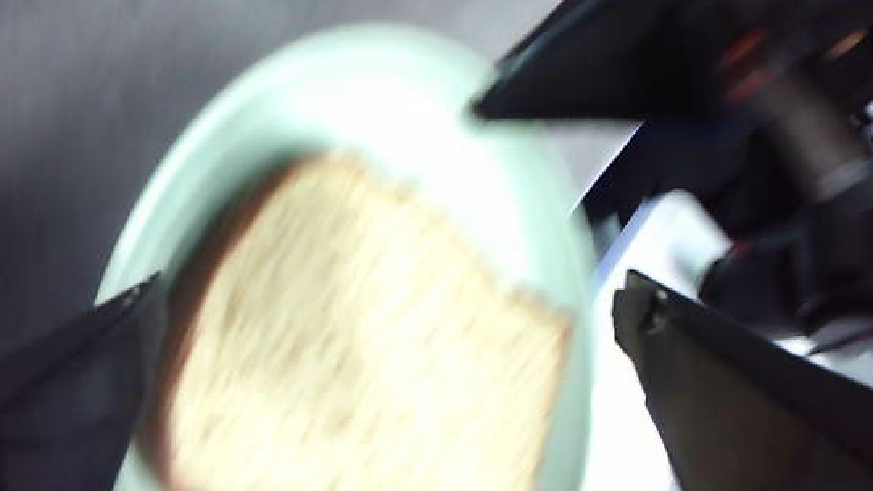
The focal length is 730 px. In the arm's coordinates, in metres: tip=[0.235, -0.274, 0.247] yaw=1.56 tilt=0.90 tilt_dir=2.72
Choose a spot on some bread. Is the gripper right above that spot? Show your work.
Bread: at (364, 390)
Spot straight below the gripper: (310, 361)
Error right in the image ≈ 0.013 m
Error up in the image ≈ -0.005 m
Image right, in the arm's axes = (cos(yaw), sin(yaw)) = (cos(1.56), sin(1.56)) = (0.011, 1.000)
Image up, in the arm's axes = (-sin(yaw), cos(yaw)) = (-1.000, 0.011)
Move = error right × image right + error up × image up = 0.013 × (0.011, 1.000) + (-0.005) × (-1.000, 0.011) = (0.005, 0.013) m
Target = tip + move = (0.235, -0.274) + (0.005, 0.013) = (0.240, -0.261) m
Length of the move = √(0.005² + 0.013²) = 0.014 m
Lined up (within 0.02 m)? 0.014 < 0.02, so yes
